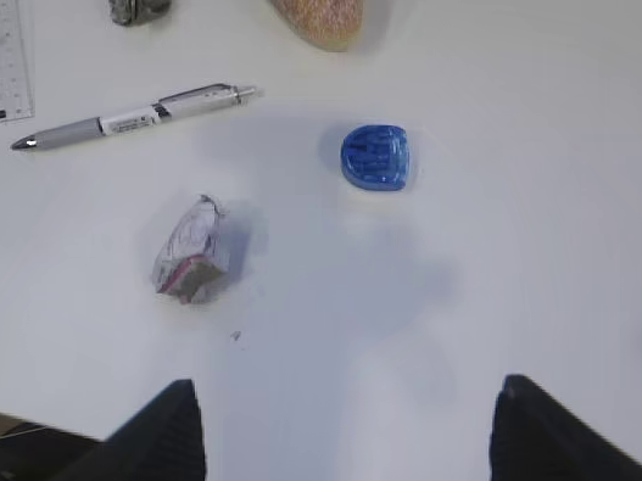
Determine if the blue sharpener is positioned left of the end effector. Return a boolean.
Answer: False
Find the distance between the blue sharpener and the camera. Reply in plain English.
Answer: About 14 inches from the camera.
